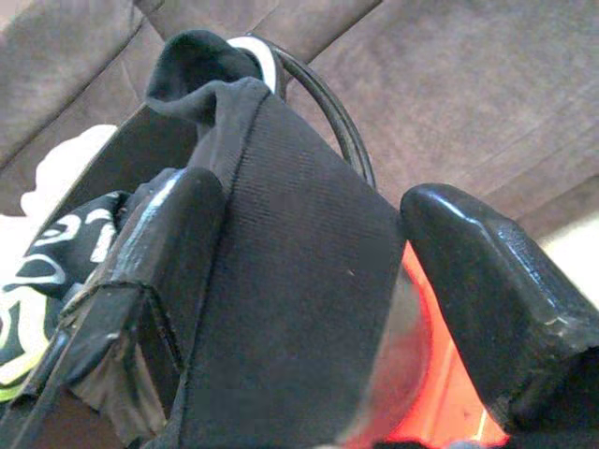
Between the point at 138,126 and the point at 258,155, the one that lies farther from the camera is the point at 138,126.
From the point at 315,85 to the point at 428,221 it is thirteen centimetres.
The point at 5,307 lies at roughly sixteen centimetres from the camera.
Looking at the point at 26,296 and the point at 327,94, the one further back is the point at 327,94.
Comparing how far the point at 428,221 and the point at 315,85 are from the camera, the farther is the point at 315,85.
